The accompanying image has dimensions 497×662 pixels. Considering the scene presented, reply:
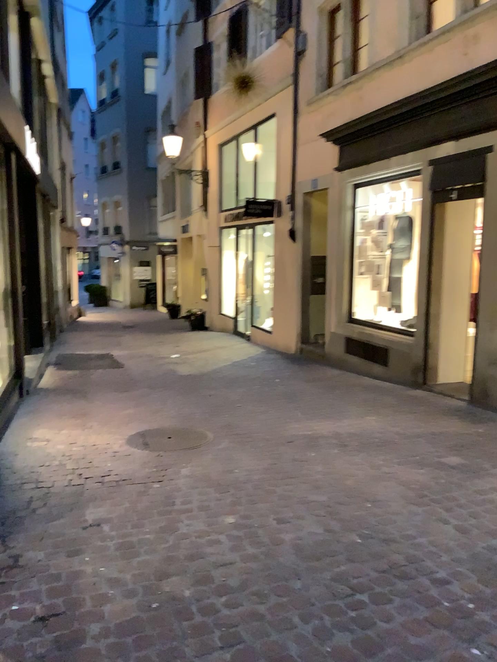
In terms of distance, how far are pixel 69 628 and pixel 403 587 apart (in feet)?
4.46

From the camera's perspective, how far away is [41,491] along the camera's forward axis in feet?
10.9

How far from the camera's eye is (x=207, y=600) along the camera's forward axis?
2248 millimetres

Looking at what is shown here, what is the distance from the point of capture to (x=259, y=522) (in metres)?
2.94

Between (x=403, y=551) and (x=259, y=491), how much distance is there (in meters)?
1.01

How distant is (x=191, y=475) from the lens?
3646mm

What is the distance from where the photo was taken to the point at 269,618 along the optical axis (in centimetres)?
213

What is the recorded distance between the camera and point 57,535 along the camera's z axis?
109 inches

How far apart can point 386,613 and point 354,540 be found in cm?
58

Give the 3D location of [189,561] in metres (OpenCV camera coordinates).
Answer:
(-0.27, 1.10, 2.54)

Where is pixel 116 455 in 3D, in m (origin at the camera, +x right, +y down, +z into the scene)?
(-0.96, 0.96, 4.03)

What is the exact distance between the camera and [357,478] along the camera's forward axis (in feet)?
11.8

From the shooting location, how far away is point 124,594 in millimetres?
2273

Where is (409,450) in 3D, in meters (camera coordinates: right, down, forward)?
(1.22, 0.95, 4.15)

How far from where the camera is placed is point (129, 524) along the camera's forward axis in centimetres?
289
